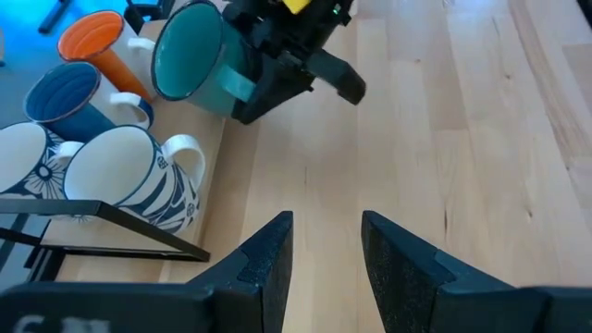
<question>so is the teal mug @ (202,60) left of the tool tip or what
(1) No (2) Yes</question>
<answer>2</answer>
<question>How far does the TCP still need to travel forward to reach the level of the teal mug @ (202,60)?
(1) 240 millimetres (2) 427 millimetres</question>
<answer>1</answer>
<question>In the direction the gripper is pointing, how far off is the white flowered mug @ (31,166)?
(1) 168 millimetres (2) 83 millimetres (3) 20 millimetres (4) 41 millimetres</question>
<answer>1</answer>
<question>To aim at the teal mug @ (202,60), must I shift up or down in what my camera sees?
(1) down (2) up</question>
<answer>2</answer>
<question>Does the end effector have to travel left to line up with the white flowered mug @ (31,166)?
(1) Yes (2) No</question>
<answer>1</answer>
